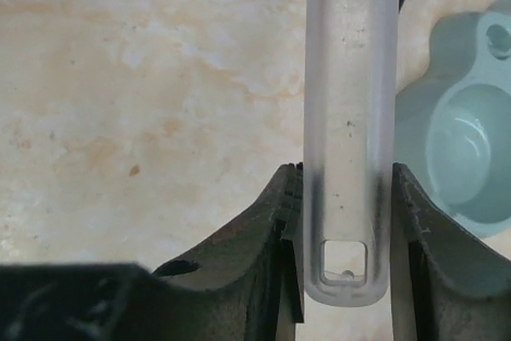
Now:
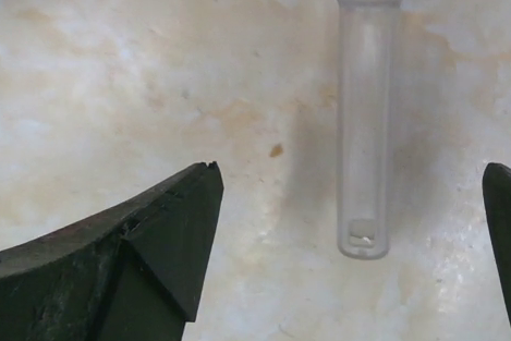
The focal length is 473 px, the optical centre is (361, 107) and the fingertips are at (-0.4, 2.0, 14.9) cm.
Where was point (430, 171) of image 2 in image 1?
[245, 170]
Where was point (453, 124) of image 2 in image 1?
[256, 139]
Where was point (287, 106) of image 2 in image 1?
[140, 138]
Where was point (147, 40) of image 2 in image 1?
[10, 96]
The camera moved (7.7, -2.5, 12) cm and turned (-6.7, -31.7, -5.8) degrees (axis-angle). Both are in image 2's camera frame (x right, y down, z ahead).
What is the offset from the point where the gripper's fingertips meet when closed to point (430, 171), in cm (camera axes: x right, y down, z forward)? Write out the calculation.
In image 1: (245, 170)
Lens distortion: small
Corrected for the turn = (245, 170) rotated by (6.7, 31.7, 5.8) degrees = (511, 115)
Parallax in x = 511 - 430 = 81 px
Pixels from centre = 511 - 361 = 150 px
Depth = (focal length * move right - pixels from centre * move ahead) / parallax = (473 * 7.7 - 150 * 12) / 81 = (3642.1 - 1800) / 81 = 1842.1 / 81 = 22.7 cm
Right of the camera = (x - centre x) * depth / focal length = (430 - 361) * 22.7 / 473 = 3.3 cm
Down from the camera = (y - centre y) * depth / focal length = (171 - 107) * 22.7 / 473 = 3.1 cm
From the fingertips = (right, down, depth) - fingertips = (3.3, 3.1, 22.7) - (-0.4, 2.0, 14.9) = (3.7, 1.1, 7.8) cm
Is that point where the fingertips would close? no
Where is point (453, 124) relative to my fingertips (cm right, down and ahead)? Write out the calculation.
In image 1: (256, 139)
Lens distortion: small
Corrected for the turn = (256, 139) rotated by (6.7, 31.7, 5.8) degrees = (526, 85)
Parallax in x = 526 - 453 = 73 px
Pixels from centre = 526 - 361 = 165 px
Depth = (focal length * move right - pixels from centre * move ahead) / parallax = (473 * 7.7 - 165 * 12) / 73 = (3642.1 - 1980) / 73 = 1662.1 / 73 = 22.8 cm
Right of the camera = (x - centre x) * depth / focal length = (453 - 361) * 22.8 / 473 = 4.4 cm
Down from the camera = (y - centre y) * depth / focal length = (124 - 107) * 22.8 / 473 = 0.8 cm
From the fingertips = (right, down, depth) - fingertips = (4.4, 0.8, 22.8) - (-0.4, 2.0, 14.9) = (4.8, -1.2, 7.9) cm
Is that point where the fingertips would close? no
